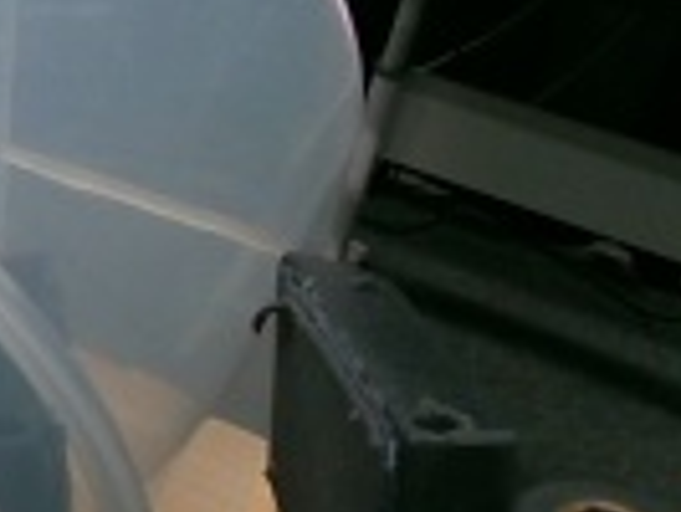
I'd like to know which is nearer the camera: point (565, 396) or point (519, 238).

point (565, 396)

Please compute the straight-line distance between point (519, 238) and point (565, 396). I need it in metres.

0.47 m

Does point (473, 483) appear deeper in the image than point (637, 422)?

no

How far from point (483, 309) is point (412, 207)? I need it in metres.

0.33 m

Please report the distance between the lens and point (412, 207). I need it in metres.

2.22 m

Tell me the distance from the viewpoint to point (468, 64). I need it in metres.

1.95 m

